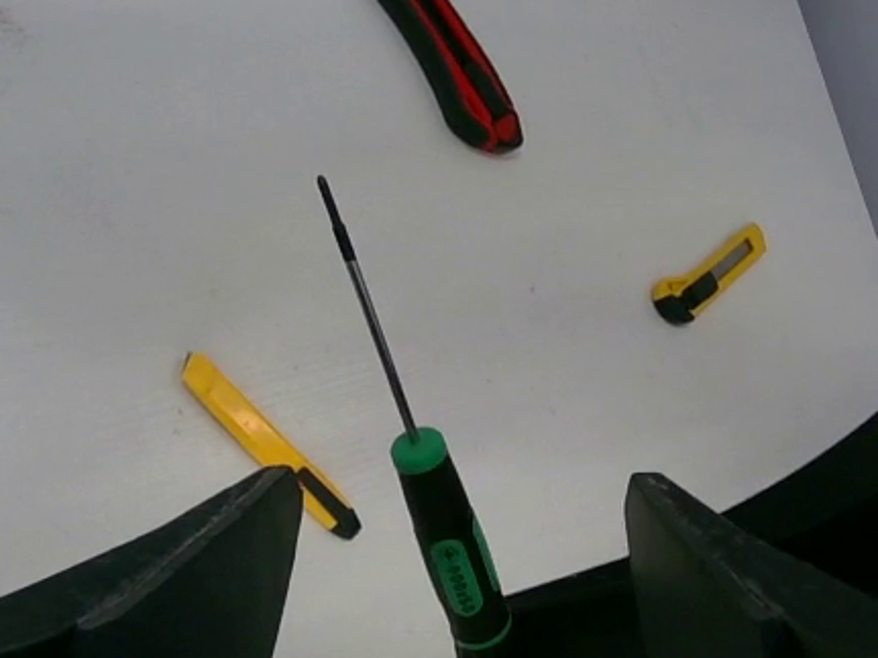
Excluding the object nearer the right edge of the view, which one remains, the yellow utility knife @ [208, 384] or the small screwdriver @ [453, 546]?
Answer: the yellow utility knife
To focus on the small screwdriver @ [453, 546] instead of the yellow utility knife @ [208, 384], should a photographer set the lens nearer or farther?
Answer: nearer
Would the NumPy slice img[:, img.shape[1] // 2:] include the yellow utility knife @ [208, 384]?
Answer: no
